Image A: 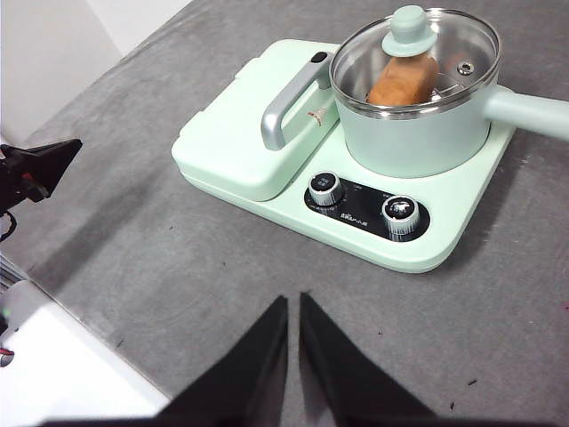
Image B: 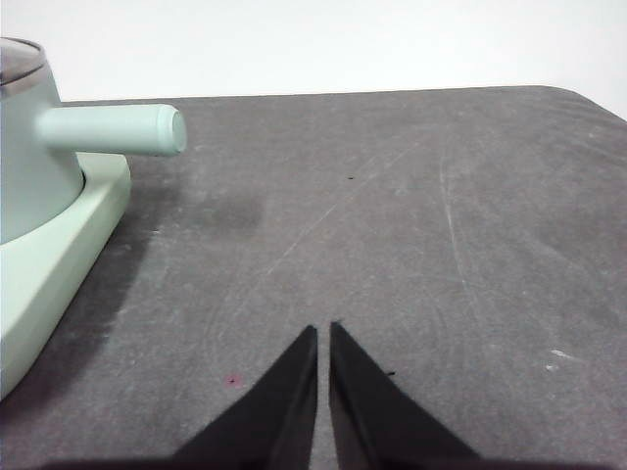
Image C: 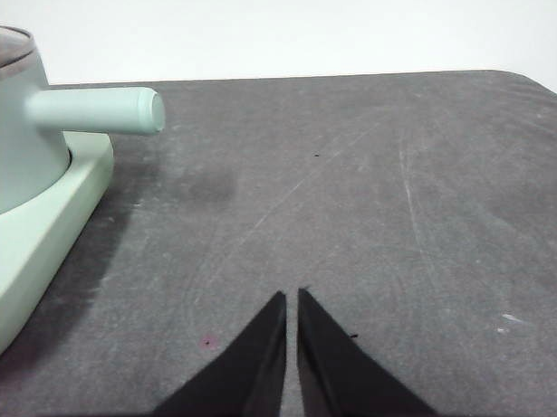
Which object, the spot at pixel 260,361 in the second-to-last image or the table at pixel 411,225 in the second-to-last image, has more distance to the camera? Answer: The table at pixel 411,225 in the second-to-last image.
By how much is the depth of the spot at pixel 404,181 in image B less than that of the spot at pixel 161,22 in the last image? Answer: 7.5 in.
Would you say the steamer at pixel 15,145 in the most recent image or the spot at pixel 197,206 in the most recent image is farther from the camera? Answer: The spot at pixel 197,206 in the most recent image.
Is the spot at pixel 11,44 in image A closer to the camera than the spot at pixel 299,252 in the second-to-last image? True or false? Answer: False.
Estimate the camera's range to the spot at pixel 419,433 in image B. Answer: 2.8 in.
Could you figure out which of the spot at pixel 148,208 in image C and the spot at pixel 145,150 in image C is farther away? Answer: The spot at pixel 145,150 in image C.
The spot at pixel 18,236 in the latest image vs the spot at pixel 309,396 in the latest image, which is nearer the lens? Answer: The spot at pixel 309,396 in the latest image.
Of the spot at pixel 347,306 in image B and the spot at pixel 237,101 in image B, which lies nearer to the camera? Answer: The spot at pixel 347,306 in image B.
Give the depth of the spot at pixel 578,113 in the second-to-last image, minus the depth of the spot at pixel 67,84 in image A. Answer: -31.9 in.
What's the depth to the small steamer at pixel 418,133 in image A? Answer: 14.4 in.
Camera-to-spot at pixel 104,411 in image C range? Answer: 8.6 in.
